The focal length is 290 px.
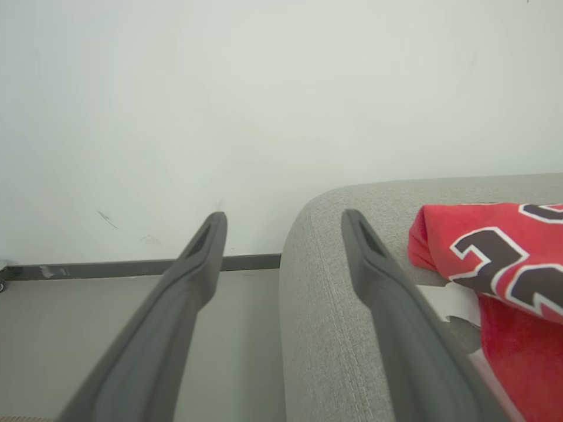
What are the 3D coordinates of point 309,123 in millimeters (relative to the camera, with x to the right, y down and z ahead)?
(59, -187, 642)

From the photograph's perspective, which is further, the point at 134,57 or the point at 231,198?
the point at 231,198

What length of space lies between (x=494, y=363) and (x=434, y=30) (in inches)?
23.54

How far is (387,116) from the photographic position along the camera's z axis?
2.120 ft

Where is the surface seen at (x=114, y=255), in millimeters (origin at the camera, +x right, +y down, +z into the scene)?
(-465, 123, 780)

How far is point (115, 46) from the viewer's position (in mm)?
548

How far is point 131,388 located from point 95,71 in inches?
26.89

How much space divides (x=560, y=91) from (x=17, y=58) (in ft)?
3.586

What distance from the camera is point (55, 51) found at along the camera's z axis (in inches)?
21.40

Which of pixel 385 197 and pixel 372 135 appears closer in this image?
pixel 385 197

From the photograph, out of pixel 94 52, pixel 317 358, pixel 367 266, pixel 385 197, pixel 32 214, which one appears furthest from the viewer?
pixel 32 214

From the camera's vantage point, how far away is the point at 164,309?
0.073m

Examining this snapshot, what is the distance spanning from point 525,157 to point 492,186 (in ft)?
1.385

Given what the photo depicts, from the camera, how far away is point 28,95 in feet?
1.894

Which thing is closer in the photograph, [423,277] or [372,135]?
[423,277]

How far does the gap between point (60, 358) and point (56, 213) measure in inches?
13.85

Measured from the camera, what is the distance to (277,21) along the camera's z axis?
54.6 cm

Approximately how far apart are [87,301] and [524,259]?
881 millimetres

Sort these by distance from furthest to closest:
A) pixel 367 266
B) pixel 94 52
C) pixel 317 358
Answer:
pixel 94 52, pixel 317 358, pixel 367 266

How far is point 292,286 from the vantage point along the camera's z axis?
35.9cm

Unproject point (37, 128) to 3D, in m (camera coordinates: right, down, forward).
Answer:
(-0.528, -0.180, 0.609)

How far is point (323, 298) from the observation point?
0.281m

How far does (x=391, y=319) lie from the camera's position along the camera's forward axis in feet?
0.241
